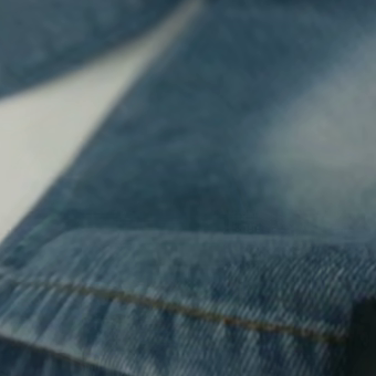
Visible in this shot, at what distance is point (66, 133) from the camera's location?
33.9 cm

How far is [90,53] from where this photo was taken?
340 millimetres

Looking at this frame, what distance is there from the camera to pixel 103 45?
0.338m

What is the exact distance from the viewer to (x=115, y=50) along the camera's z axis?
1.114 ft

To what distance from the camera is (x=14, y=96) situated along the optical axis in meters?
0.352

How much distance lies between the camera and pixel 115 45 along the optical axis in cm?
33.9
